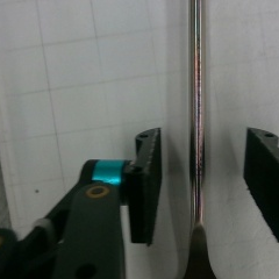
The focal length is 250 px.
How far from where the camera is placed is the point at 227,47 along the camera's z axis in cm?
10.2

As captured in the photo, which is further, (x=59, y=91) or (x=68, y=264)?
(x=59, y=91)

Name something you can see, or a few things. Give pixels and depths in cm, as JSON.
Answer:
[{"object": "thin steel shaft", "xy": [197, 87], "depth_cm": 10.5}]

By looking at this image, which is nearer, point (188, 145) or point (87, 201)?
point (87, 201)

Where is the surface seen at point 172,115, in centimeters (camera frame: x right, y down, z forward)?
(1.4, -1.0, 10.7)

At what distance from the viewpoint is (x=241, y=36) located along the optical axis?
10.1 centimetres

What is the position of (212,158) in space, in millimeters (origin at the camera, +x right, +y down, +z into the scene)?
(31, 8, 104)

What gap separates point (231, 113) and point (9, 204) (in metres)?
0.11

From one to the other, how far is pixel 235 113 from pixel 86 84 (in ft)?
0.21

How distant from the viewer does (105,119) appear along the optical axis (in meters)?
0.11

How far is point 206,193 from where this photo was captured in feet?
0.34

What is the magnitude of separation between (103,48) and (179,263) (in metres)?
0.10

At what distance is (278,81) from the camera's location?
99mm

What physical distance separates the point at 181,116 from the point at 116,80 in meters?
0.03

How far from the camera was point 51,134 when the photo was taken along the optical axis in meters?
0.12

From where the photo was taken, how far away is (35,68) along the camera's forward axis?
0.387ft

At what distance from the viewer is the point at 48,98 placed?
117mm

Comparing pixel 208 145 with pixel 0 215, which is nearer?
pixel 208 145
